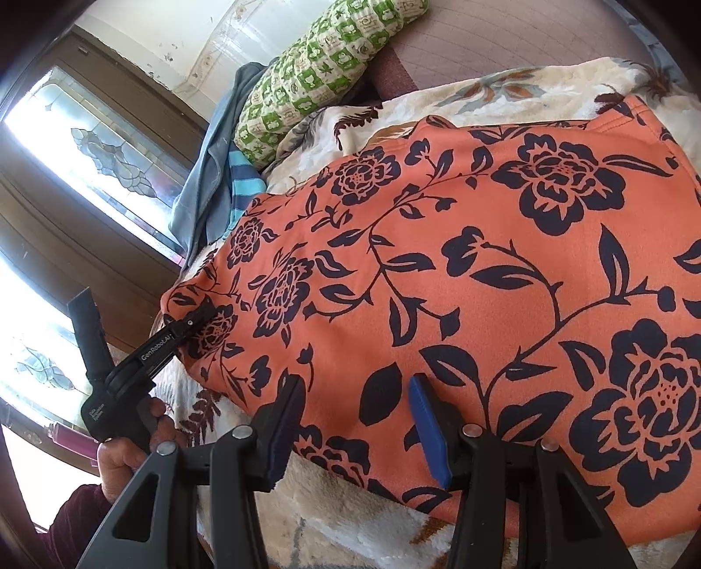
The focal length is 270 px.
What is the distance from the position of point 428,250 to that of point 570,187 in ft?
0.29

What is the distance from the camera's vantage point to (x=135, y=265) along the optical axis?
30.26 inches

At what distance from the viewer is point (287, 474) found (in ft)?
0.45

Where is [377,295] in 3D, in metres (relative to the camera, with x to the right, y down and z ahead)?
(0.012, -0.007, 0.149)

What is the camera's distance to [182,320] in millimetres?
216

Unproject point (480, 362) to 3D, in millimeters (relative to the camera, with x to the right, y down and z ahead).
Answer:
(52, 23, 102)

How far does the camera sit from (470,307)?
0.371 feet

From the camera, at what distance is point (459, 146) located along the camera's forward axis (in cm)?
15.0

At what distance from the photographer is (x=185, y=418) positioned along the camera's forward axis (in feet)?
0.80

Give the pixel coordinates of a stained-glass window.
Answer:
(88, 145)

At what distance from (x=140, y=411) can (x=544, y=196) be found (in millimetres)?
313

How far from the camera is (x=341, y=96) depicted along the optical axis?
0.39 meters

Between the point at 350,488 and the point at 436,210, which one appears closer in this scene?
the point at 350,488

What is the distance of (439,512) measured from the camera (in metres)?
0.08

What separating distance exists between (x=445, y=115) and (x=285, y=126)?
0.33 meters

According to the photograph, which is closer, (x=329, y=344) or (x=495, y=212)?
(x=495, y=212)

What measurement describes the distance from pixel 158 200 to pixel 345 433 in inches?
45.70

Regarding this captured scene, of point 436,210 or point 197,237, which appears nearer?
point 436,210
